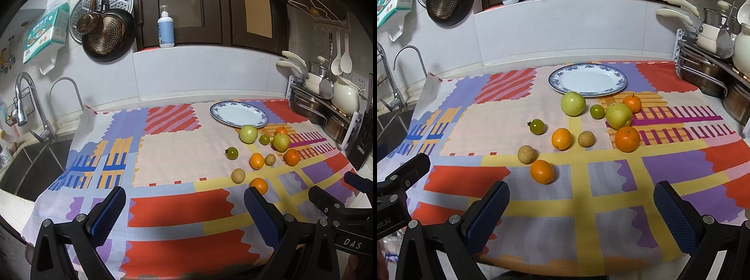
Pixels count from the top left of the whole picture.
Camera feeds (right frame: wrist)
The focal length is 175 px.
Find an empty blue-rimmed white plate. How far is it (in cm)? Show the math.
Pixel: (587, 79)
Edge pixels: (548, 79), (626, 79)
Span in the image = 626 - 548 = 78 px
Real span ≈ 22.0 cm
Distance = focal length × real span / span in the image = 175 × 22.0 / 78 = 49.4 cm
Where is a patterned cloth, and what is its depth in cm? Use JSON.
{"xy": [602, 184], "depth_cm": 23.5}
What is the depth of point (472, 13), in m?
0.41
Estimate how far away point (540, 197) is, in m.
0.22
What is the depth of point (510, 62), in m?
0.54
